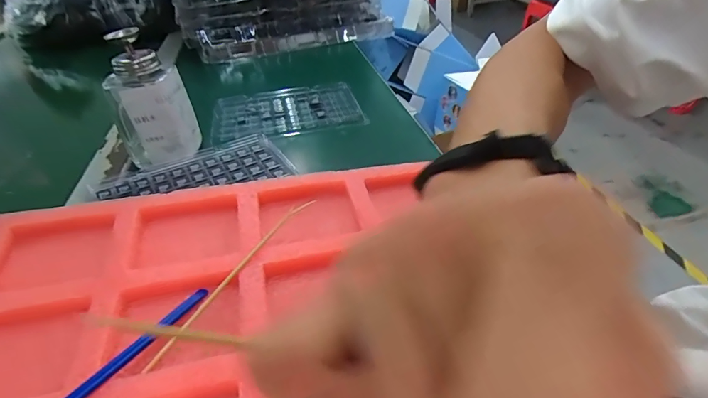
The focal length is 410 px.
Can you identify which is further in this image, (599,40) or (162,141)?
(162,141)

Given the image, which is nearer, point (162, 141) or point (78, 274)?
point (78, 274)

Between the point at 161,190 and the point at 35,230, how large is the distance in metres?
0.101

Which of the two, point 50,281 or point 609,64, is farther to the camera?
point 609,64

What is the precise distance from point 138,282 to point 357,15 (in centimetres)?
63.0

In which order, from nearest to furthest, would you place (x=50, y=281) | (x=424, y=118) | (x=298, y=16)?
(x=50, y=281) → (x=298, y=16) → (x=424, y=118)

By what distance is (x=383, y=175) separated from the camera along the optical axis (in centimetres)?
31.2

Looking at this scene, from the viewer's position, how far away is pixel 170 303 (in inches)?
9.23

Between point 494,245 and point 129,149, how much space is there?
1.330 feet

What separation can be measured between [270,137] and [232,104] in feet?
0.339

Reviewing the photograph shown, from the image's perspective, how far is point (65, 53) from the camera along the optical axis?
0.823 meters

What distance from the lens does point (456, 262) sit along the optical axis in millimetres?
82

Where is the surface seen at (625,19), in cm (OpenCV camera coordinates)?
(17.1, -11.3, 25.6)

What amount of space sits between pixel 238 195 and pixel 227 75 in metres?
0.439

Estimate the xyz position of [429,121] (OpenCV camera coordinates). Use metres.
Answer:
(0.188, -0.194, 1.010)

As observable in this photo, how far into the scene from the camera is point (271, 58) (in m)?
0.673

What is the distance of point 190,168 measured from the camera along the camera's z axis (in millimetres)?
375

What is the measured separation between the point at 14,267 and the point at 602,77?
16.15 inches

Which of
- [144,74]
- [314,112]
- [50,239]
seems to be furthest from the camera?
[314,112]

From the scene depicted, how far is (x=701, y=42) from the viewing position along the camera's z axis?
239 mm

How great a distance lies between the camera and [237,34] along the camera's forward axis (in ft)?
2.163

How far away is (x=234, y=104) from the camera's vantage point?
50.6 centimetres

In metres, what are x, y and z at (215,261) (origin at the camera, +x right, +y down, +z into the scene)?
(-0.083, 0.038, 0.245)
